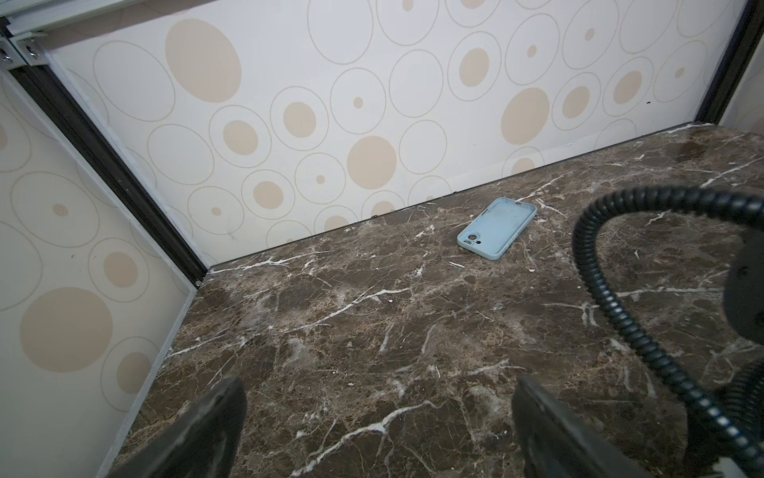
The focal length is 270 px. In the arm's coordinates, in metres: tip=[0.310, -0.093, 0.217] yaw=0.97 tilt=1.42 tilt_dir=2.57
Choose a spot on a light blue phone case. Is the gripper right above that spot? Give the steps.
Light blue phone case: at (494, 230)
Going straight down, the gripper lands: below the picture
Gap right in the picture ≈ 0.167 m
Gap up in the picture ≈ 0.331 m
Picture right, in the arm's axes = (cos(yaw), sin(yaw)) = (cos(0.97), sin(0.97)) = (0.565, 0.825)
Picture up, in the arm's axes = (-sin(yaw), cos(yaw)) = (-0.825, 0.565)
Move = gap right × picture right + gap up × picture up = 0.167 × (0.565, 0.825) + 0.331 × (-0.825, 0.565) = (-0.179, 0.325) m
Target = tip + move = (0.310, -0.093) + (-0.179, 0.325) = (0.131, 0.232) m
Distance to move = √((-0.179)² + 0.325²) = 0.371 m
Lined up (within 0.02 m)? 0.371 ≥ 0.02, so no
